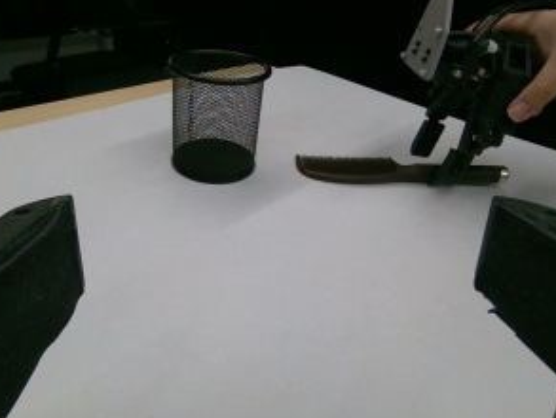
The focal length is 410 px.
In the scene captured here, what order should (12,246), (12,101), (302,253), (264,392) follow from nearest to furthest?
1. (12,246)
2. (264,392)
3. (302,253)
4. (12,101)

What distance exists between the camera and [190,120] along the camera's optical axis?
34.9 centimetres

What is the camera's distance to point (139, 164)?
0.391m

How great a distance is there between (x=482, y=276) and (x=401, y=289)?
0.211m

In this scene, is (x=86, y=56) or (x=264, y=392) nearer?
(x=264, y=392)

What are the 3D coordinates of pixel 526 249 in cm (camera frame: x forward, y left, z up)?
(8.3, -4.8, -0.8)

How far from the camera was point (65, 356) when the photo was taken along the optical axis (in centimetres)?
21.6

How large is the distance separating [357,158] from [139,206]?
22.4cm

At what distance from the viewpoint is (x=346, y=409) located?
21.7 cm

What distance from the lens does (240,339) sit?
0.797 feet

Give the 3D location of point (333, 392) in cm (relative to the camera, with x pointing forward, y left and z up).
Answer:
(22.4, -2.9, -9.9)

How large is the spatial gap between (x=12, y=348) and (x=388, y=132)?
0.522 metres

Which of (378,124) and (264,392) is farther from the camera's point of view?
(378,124)

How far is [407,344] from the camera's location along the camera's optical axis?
0.849 ft

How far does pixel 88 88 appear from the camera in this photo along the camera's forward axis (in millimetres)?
1087

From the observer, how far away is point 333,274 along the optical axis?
0.302 metres

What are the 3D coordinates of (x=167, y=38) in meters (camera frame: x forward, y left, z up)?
(1.324, 0.361, 0.555)

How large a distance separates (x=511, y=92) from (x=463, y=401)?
0.834ft

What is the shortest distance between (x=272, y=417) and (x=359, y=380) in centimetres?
5.5

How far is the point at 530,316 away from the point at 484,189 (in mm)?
402

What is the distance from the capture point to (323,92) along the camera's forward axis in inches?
25.12

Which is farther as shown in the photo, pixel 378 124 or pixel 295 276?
pixel 378 124

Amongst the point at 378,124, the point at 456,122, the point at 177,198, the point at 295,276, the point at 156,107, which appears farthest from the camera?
the point at 456,122
